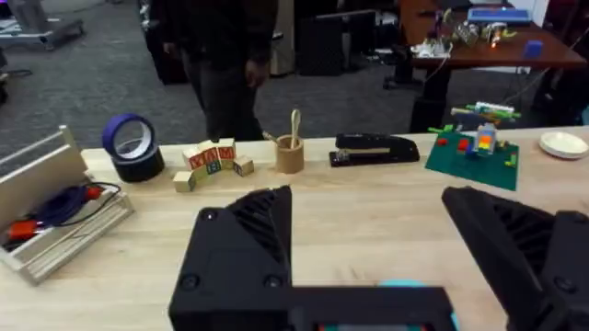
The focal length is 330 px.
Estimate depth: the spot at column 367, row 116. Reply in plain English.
Roughly 266 cm.
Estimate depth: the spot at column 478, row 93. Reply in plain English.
Roughly 285 cm.
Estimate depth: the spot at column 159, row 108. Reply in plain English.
Roughly 300 cm.
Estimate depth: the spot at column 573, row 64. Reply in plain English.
Roughly 134 cm.
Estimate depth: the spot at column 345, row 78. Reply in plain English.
Roughly 326 cm.
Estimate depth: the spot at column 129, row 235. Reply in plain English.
Roughly 57 cm.
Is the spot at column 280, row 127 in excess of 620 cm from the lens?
no
